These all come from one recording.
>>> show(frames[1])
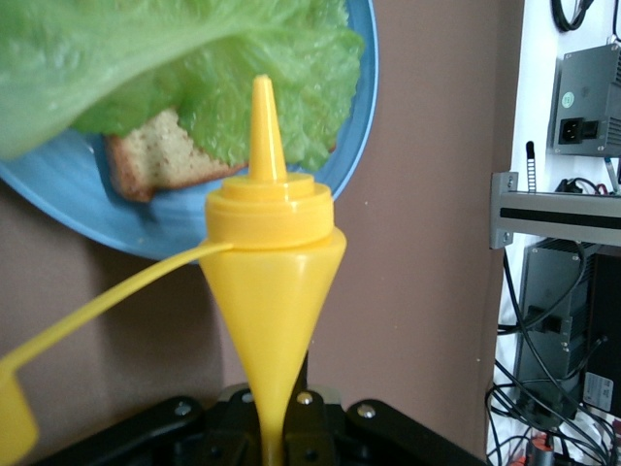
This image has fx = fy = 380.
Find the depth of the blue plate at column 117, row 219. 15.6 centimetres
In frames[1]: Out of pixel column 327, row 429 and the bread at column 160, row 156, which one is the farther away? The bread at column 160, row 156
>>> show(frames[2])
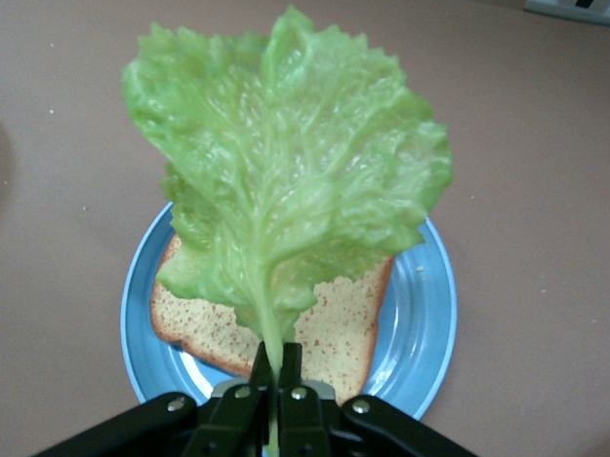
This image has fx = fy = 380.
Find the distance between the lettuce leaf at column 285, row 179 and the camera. 12.4 centimetres
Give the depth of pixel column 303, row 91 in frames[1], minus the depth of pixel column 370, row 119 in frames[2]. 5.3 centimetres
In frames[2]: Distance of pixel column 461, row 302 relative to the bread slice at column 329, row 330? 8.8 centimetres
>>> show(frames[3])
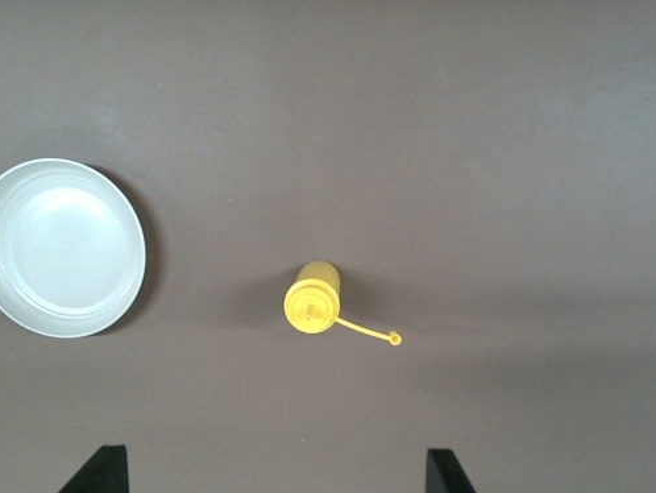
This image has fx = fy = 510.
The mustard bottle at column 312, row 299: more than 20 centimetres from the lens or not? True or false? True
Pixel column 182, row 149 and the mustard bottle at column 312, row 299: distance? 25.2 centimetres
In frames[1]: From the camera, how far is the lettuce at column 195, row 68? 14.0 centimetres
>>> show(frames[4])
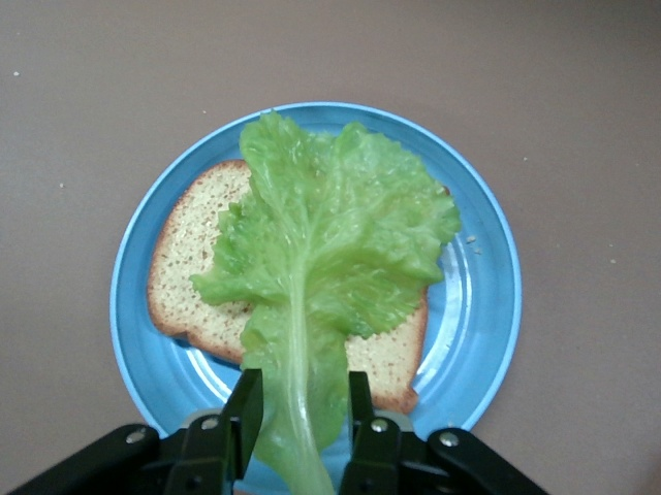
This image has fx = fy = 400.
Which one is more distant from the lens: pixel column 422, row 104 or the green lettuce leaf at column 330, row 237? Pixel column 422, row 104
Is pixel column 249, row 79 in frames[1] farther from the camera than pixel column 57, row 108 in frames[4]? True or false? False
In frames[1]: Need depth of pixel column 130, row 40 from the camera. 11.1 centimetres
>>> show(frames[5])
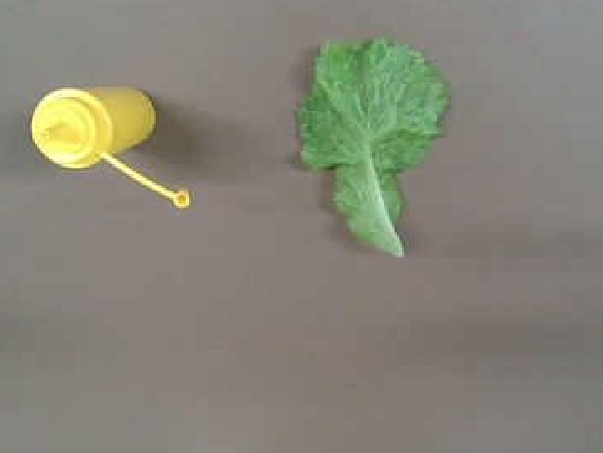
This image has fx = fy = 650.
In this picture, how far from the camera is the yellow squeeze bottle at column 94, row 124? 38.6 centimetres
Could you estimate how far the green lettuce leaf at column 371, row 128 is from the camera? 51.3 centimetres
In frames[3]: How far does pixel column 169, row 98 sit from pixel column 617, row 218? 50.1 centimetres
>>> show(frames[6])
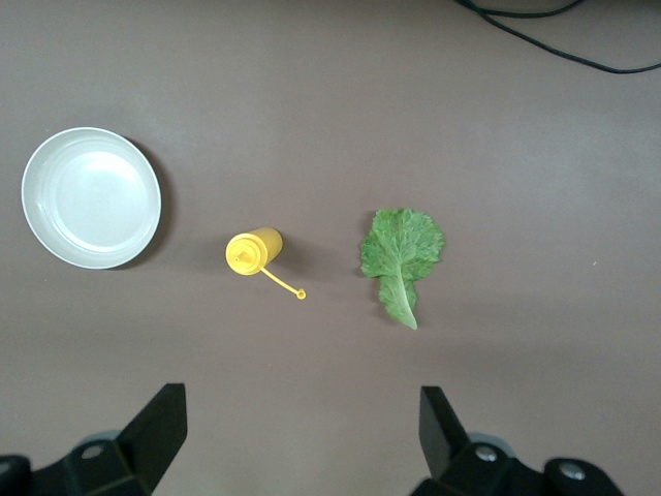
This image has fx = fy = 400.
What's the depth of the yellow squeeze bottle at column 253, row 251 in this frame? 44.2 centimetres
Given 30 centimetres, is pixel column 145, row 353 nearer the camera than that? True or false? False
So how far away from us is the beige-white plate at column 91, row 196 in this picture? 57.9 centimetres
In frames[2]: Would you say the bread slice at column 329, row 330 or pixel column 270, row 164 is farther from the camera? The bread slice at column 329, row 330
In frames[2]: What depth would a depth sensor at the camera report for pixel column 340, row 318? 21.5 centimetres
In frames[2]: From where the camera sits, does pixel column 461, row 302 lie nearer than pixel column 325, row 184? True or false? False
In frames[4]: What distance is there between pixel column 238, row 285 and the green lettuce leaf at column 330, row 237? 4.6 centimetres
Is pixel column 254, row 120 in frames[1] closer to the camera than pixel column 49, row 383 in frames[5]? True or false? True
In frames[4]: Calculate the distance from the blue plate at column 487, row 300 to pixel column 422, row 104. 13.7 centimetres
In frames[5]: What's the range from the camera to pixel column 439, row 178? 54.7 centimetres
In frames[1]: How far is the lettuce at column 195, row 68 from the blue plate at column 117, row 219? 6.9 centimetres
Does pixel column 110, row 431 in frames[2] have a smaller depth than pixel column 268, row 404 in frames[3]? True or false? True
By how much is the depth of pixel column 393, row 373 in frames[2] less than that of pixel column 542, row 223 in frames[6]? 36.8 centimetres
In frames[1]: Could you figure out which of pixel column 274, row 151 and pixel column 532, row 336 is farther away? Pixel column 532, row 336
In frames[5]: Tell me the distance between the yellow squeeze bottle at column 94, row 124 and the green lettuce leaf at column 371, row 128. 21.8 centimetres
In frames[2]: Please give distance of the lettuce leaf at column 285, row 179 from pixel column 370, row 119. 3.4 centimetres
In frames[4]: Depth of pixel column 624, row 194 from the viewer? 22.8 centimetres
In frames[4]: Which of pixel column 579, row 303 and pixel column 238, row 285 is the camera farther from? Pixel column 579, row 303
